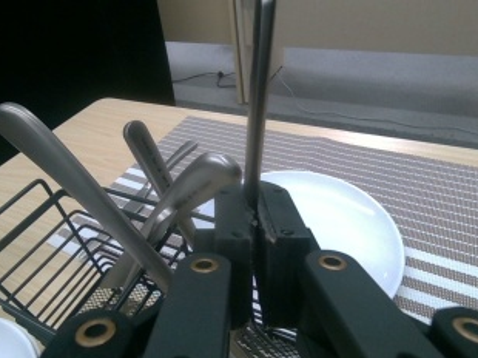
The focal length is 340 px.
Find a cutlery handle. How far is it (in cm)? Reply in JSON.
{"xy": [19, 125], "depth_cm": 12.1}
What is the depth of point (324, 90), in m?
1.91
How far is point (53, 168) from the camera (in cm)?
12.9
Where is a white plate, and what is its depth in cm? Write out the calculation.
Pixel: (350, 222)
Edge pixels: (273, 171), (403, 262)
Size in pixels = sqrt((403 - 273)^2 + (262 - 171)^2) = 159 px
Actual size: about 16.7 cm
Depth = focal length * actual size / size in pixels = 340 * 16.7 / 159 = 35.7 cm
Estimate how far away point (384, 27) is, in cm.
136.2
